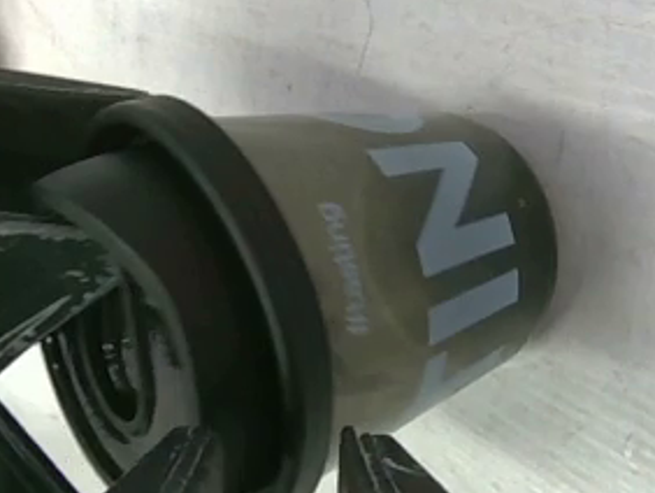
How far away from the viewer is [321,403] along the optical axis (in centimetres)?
15.5

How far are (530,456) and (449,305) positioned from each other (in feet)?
0.25

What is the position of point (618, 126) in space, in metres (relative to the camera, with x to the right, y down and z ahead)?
(0.063, -0.026, 0.202)

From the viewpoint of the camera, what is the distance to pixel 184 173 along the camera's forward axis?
0.16 meters

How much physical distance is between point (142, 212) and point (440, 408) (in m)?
0.14

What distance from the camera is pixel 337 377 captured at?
0.16 m

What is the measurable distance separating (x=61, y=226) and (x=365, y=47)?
0.389 feet

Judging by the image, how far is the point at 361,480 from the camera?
0.395 ft

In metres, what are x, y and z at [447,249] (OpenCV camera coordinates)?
(0.024, 0.001, 0.187)

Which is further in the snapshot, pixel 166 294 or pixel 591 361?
pixel 591 361

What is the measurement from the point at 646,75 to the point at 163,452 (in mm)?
130

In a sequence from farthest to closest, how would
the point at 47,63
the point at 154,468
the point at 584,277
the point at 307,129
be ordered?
the point at 47,63
the point at 584,277
the point at 307,129
the point at 154,468

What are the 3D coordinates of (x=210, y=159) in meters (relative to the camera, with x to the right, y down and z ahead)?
(-0.020, -0.015, 0.159)

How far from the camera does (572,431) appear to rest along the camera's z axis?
228 mm

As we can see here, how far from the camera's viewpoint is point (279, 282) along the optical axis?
0.501 ft

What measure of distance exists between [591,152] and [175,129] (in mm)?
97

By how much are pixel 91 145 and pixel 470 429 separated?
0.13 m

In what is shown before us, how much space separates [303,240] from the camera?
160 mm

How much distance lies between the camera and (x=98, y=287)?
17.4cm

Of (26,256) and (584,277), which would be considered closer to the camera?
(26,256)

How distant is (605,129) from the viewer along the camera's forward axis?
0.20 m

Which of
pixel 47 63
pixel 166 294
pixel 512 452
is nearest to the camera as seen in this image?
pixel 166 294
